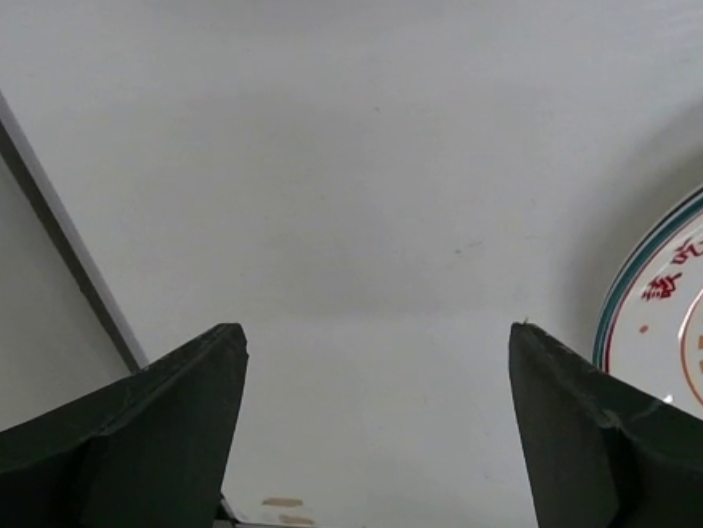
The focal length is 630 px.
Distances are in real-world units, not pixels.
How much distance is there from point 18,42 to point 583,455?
300 mm

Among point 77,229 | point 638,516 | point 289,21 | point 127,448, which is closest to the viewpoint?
point 638,516

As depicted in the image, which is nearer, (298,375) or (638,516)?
(638,516)

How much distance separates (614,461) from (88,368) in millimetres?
429

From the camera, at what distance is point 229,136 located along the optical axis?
0.920ft

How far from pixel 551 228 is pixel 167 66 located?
176 millimetres

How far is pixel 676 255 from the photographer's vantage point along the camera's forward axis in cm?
22.5

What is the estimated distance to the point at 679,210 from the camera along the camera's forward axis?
0.706ft

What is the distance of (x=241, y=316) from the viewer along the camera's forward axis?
13.38 inches

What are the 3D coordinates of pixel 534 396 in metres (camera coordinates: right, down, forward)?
(0.034, 0.025, 0.116)

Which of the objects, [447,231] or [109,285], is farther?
[109,285]

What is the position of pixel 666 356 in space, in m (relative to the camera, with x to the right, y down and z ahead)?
(0.134, 0.039, 0.255)

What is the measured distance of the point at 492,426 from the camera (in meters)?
0.328

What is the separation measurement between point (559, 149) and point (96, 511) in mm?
207

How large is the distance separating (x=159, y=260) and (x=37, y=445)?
0.264 meters

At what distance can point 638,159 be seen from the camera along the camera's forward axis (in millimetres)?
229

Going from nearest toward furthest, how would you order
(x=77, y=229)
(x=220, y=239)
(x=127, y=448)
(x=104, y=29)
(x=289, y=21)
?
(x=127, y=448)
(x=289, y=21)
(x=104, y=29)
(x=220, y=239)
(x=77, y=229)

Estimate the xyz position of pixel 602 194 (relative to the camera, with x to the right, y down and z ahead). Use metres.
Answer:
(0.099, -0.028, 0.241)

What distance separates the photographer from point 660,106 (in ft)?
0.710

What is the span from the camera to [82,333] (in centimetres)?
44.1

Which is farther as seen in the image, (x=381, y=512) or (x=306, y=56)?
(x=381, y=512)

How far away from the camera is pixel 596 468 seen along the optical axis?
0.260 ft

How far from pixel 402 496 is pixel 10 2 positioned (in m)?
0.329
